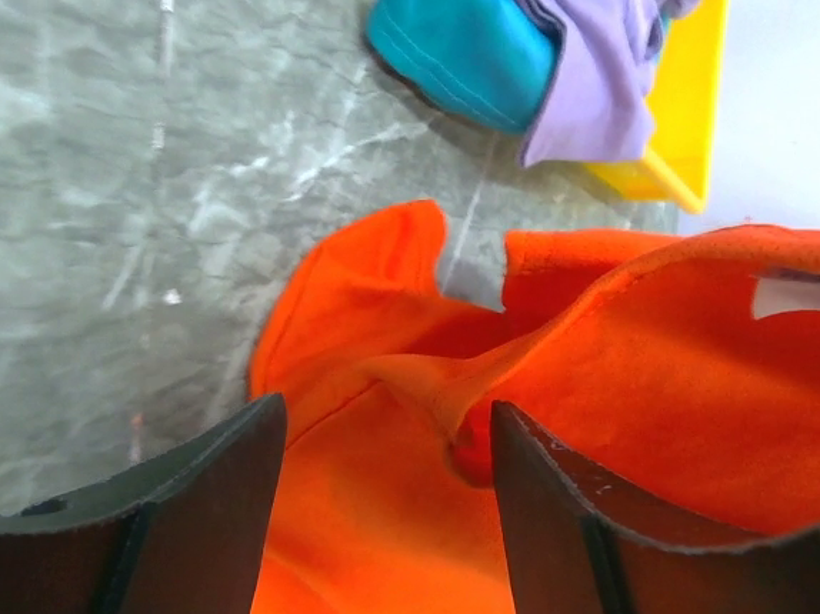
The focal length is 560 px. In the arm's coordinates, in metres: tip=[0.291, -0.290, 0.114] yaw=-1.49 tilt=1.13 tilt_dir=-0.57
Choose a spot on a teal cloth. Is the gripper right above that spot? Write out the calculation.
Teal cloth: pixel (476, 54)
Spot straight below the gripper: (191, 376)
Offset right in the image: about 0.102 m
Offset up in the image: about 0.136 m
Image right, in the arm's axes = (cos(yaw), sin(yaw)) = (cos(-1.49), sin(-1.49)) = (0.081, -0.997)
Image up, in the arm's axes = (-sin(yaw), cos(yaw)) = (0.997, 0.081)
Move = offset right * image right + offset up * image up = 0.102 * (0.081, -0.997) + 0.136 * (0.997, 0.081) = (0.144, -0.091) m
New position = tip + move = (0.291, -0.290) + (0.144, -0.091) = (0.435, -0.381) m
Distance to move = sqrt(0.144^2 + (-0.091)^2) = 0.170 m
Lined up (within 0.02 m)? 0.170 >= 0.02, so no
